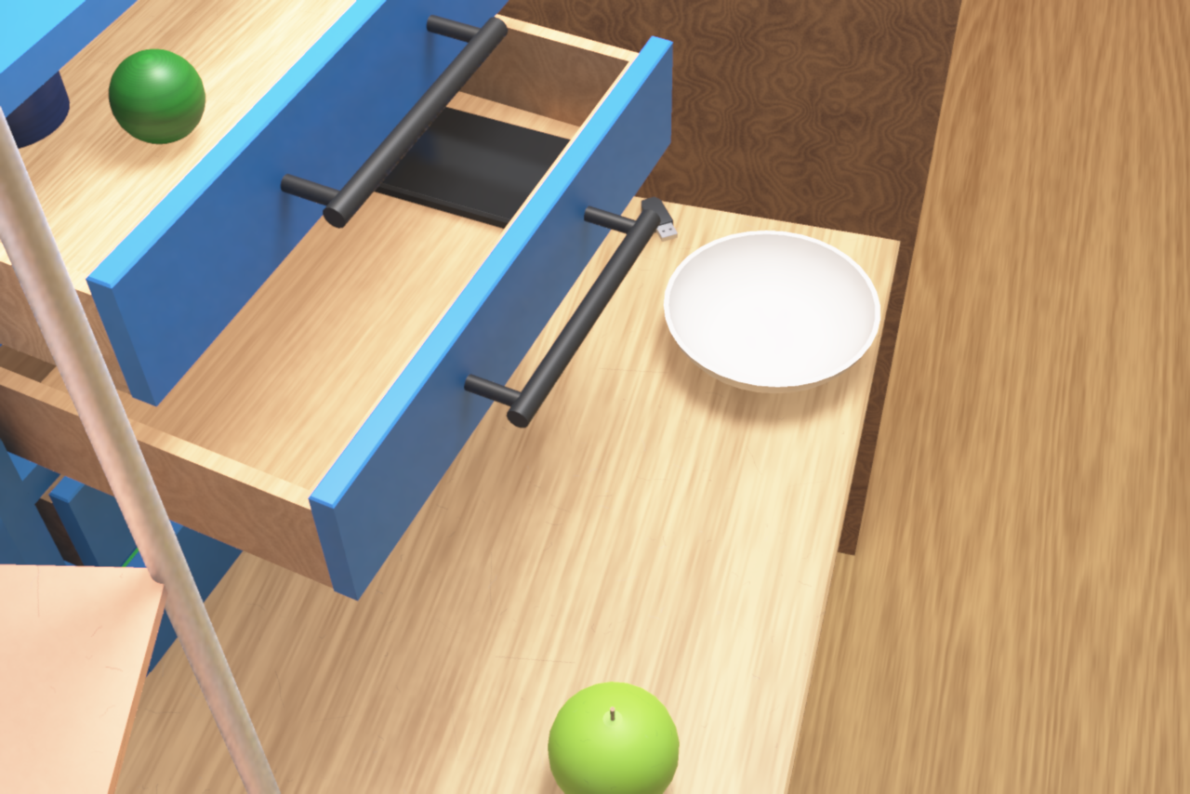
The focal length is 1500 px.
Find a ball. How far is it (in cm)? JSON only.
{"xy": [156, 96], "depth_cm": 66.5}
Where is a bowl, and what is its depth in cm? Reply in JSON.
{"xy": [772, 310], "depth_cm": 101.2}
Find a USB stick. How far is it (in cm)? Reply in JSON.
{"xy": [667, 219], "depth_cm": 106.7}
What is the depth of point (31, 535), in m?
0.706
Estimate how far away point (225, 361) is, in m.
0.729
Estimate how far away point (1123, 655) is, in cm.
173.9
